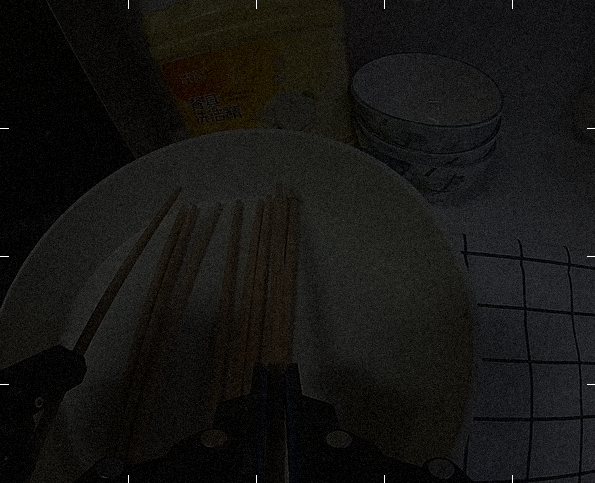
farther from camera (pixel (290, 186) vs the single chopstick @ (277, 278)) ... pixel (290, 186)
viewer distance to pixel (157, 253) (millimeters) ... 237
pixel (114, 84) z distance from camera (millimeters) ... 248
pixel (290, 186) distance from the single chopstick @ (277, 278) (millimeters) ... 75
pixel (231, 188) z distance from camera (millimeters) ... 253
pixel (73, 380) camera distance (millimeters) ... 120
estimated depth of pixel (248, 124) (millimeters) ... 240
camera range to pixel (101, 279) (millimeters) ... 232
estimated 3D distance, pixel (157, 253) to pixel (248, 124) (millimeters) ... 121
